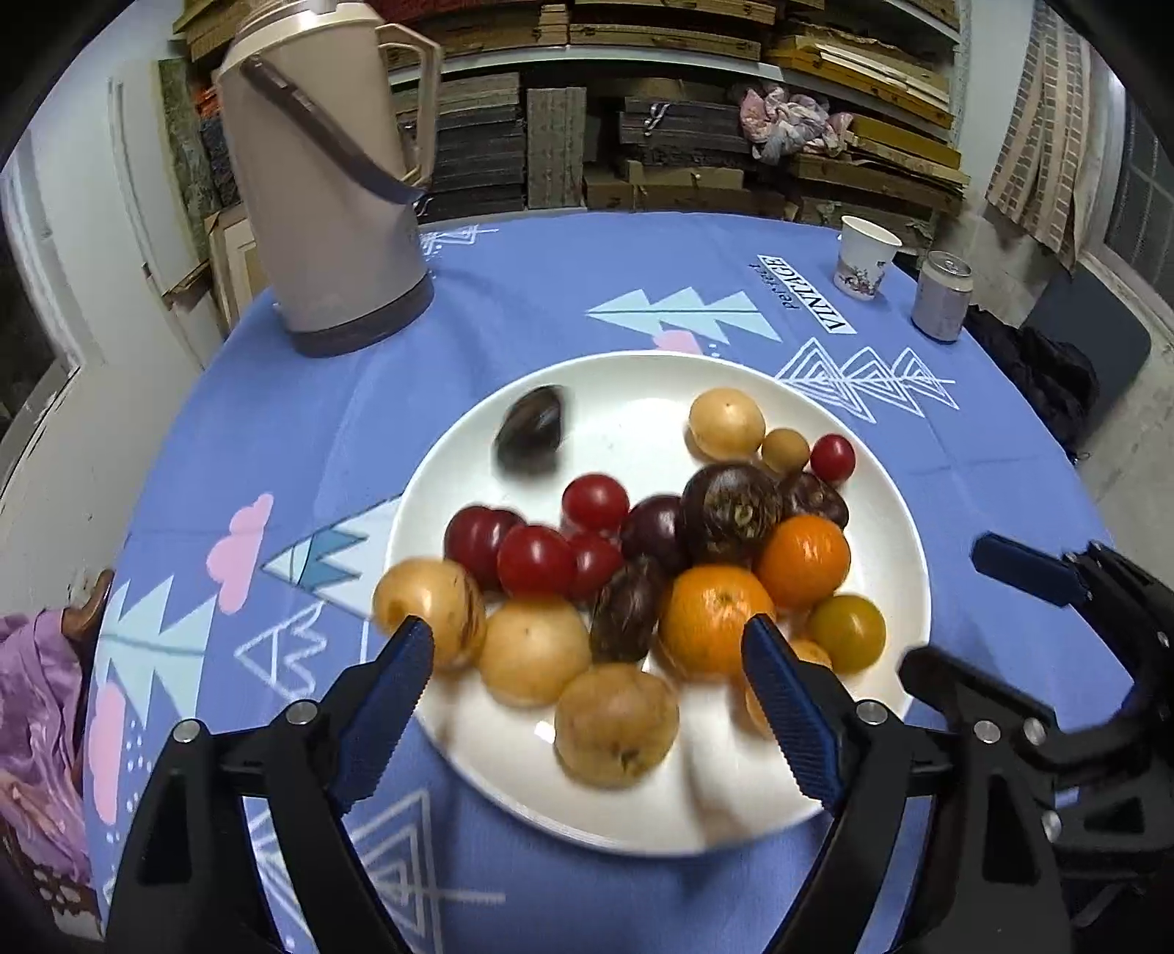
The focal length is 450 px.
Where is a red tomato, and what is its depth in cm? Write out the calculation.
Location: (536, 561)
Edge pixels: (497, 560), (575, 560)
Apparent span = 575 - 497 = 78 px
Actual span ~ 2.9 cm
Depth = focal length * actual span / apparent span = 450 * 2.9 / 78 = 16.7 cm
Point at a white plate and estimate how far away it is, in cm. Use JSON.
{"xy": [723, 787], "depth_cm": 14.8}
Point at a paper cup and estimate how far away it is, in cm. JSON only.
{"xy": [870, 246], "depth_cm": 35.2}
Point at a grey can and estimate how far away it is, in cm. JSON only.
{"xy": [947, 279], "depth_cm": 31.2}
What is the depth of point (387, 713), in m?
0.084
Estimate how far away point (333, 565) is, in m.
0.221
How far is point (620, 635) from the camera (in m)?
0.151
